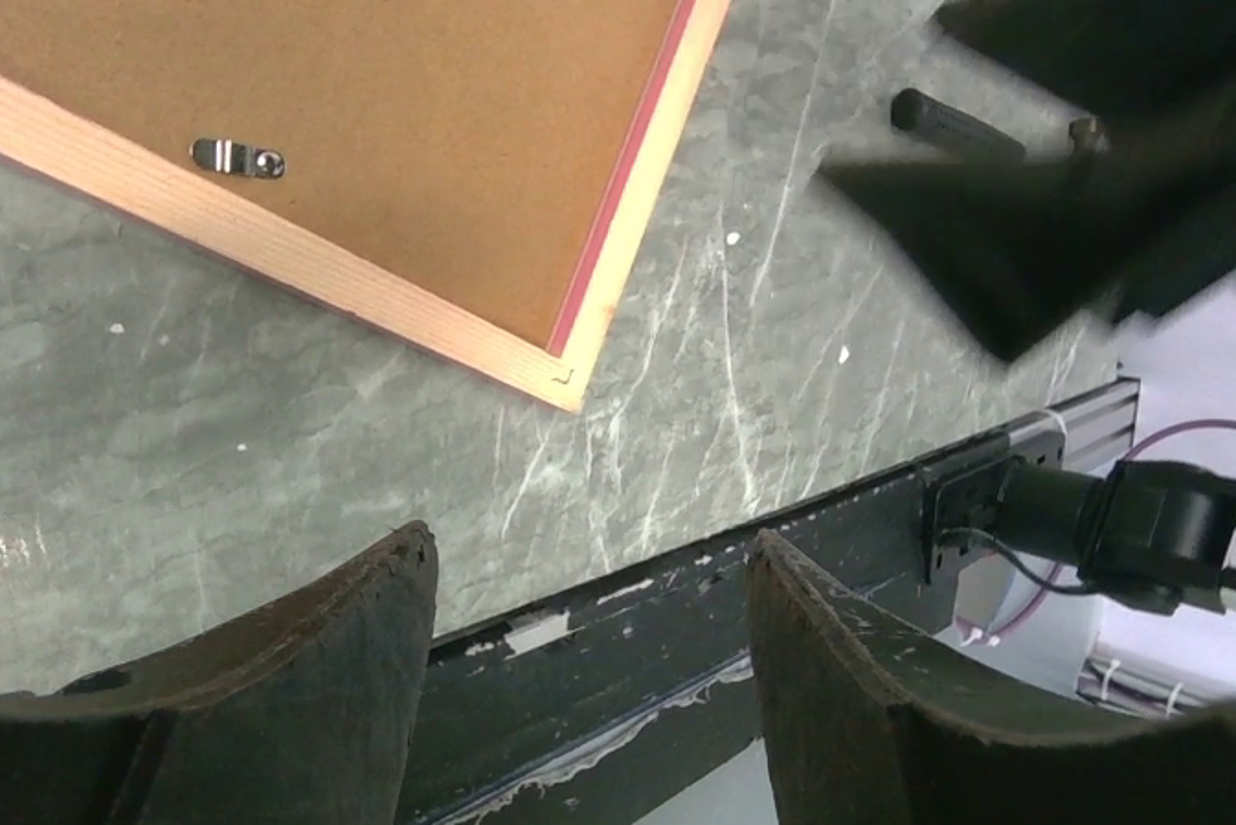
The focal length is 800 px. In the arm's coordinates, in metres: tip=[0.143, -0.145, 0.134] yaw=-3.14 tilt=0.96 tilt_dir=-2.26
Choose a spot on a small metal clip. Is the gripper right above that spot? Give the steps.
Small metal clip: pixel (228, 157)
Going straight down, the gripper lands at: (323, 438)
Gap right in the picture ≈ -0.025 m
Gap up in the picture ≈ 0.078 m
Picture right, in the arm's axes = (cos(yaw), sin(yaw)) = (cos(-3.14), sin(-3.14)) = (-1.000, -0.002)
Picture up, in the arm's axes = (-sin(yaw), cos(yaw)) = (0.002, -1.000)
Move = gap right × picture right + gap up × picture up = -0.025 × (-1.000, -0.002) + 0.078 × (0.002, -1.000) = (0.025, -0.078) m
Goal = tip + move = (0.143, -0.145) + (0.025, -0.078) = (0.168, -0.223) m
Distance to move = √(0.025² + (-0.078)²) = 0.082 m
Lined up (within 0.02 m)? 0.082 ≥ 0.02, so no
